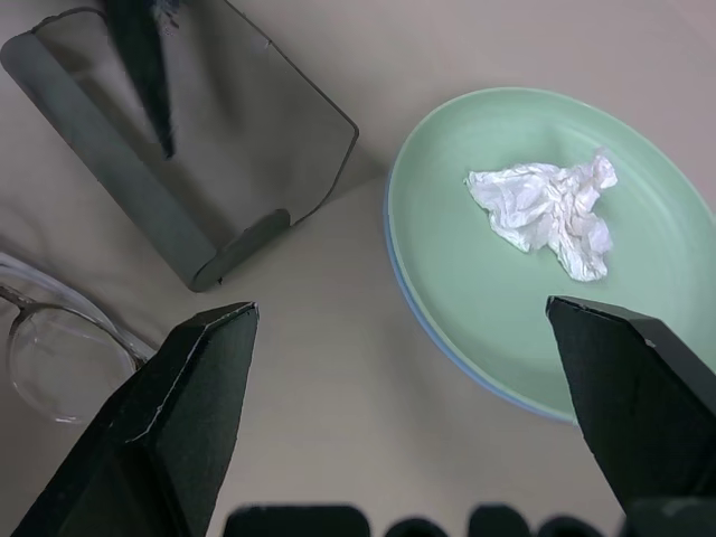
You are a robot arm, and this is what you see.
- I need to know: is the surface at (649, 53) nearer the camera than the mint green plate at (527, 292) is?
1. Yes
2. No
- 2. No
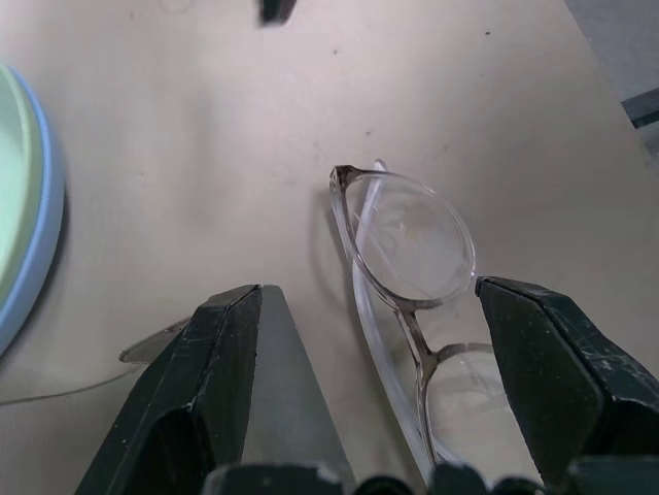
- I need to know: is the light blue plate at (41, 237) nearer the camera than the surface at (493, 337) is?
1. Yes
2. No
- 2. No
